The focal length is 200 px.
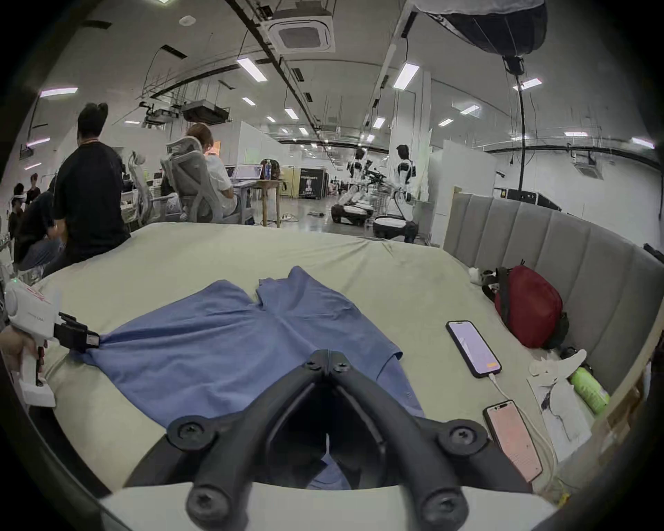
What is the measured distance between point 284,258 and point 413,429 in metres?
0.651

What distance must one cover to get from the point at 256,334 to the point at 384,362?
222 mm

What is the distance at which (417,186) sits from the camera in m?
3.097

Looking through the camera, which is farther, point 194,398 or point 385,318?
point 385,318

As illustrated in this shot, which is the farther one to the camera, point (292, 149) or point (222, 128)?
point (292, 149)

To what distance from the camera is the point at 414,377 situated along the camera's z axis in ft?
0.881

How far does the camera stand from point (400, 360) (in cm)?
30.3

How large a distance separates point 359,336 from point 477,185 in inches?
131.38

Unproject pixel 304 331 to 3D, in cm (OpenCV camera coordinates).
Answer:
(-5.0, 11.8, 34.0)

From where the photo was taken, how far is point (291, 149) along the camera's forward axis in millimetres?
6489

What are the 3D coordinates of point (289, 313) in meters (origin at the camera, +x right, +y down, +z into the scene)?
(-0.085, 0.095, 0.377)

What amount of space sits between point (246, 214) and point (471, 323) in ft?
5.325

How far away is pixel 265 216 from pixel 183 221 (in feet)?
3.151

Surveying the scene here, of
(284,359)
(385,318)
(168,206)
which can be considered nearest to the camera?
(284,359)

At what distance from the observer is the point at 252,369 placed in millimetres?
250

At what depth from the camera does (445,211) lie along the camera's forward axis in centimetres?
268.3

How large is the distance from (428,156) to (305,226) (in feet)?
8.765

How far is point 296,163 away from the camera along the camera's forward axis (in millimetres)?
6589

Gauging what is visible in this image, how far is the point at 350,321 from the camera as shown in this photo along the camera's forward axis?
0.374m

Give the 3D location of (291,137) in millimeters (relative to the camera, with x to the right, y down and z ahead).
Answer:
(-1531, -4891, 6359)

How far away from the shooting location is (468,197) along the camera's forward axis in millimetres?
798

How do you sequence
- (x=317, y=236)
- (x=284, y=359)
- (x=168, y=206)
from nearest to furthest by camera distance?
(x=284, y=359), (x=317, y=236), (x=168, y=206)

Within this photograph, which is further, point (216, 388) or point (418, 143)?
point (418, 143)
